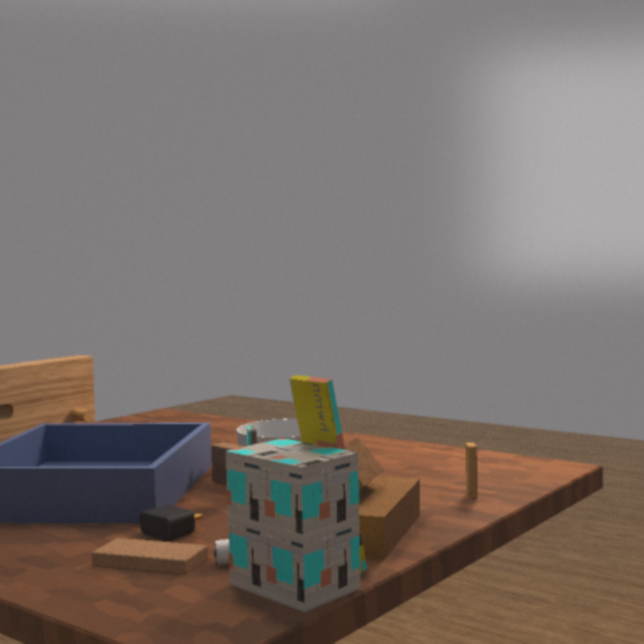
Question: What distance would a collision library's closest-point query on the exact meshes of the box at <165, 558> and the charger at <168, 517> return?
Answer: Approximately 3 cm.

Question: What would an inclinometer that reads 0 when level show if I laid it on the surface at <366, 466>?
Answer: Approximately 50°.

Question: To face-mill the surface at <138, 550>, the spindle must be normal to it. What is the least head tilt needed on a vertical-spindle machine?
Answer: Approximately 2°.

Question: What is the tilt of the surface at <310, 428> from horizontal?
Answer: Approximately 77°.

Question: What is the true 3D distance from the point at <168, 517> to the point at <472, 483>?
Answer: Approximately 33 cm.

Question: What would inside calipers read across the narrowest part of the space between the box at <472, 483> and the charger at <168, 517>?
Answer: Approximately 29 cm.

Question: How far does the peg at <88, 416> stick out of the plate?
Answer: Approximately 3 cm.

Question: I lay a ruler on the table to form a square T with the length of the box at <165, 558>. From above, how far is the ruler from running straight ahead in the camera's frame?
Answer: Approximately 19°.

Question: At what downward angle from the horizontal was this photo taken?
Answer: Approximately 4°.

